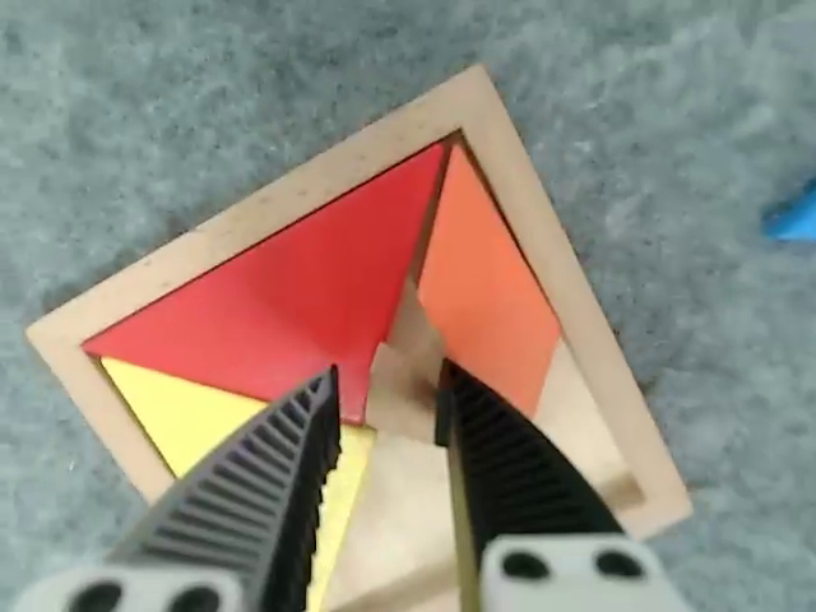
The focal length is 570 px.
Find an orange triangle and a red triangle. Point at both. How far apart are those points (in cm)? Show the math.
Orange triangle: pixel (482, 298), depth ≈ 13.2 cm
Red triangle: pixel (304, 302), depth ≈ 13.2 cm
Gap in the image plane ≈ 4.1 cm
Depth gap = 13.2 - 13.2 = 0.0 cm
Distance = √(gap in the image plane² + depth gap²) = √(4.1² + 0.0²) = 4.1 cm
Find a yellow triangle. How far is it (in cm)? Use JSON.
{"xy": [185, 415], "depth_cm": 13.9}
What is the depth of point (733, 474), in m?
0.153
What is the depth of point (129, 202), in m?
0.136
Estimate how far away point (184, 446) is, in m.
0.141
